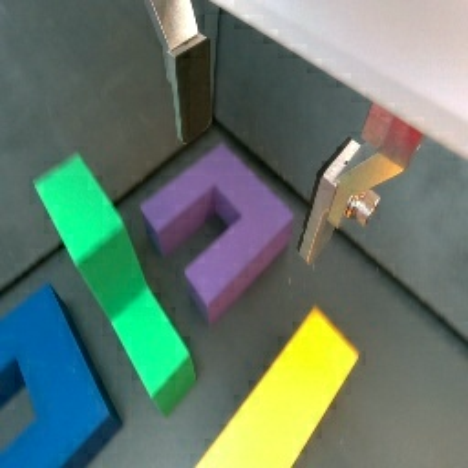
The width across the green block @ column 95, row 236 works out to 3.0cm.
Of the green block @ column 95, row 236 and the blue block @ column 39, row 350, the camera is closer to the green block.
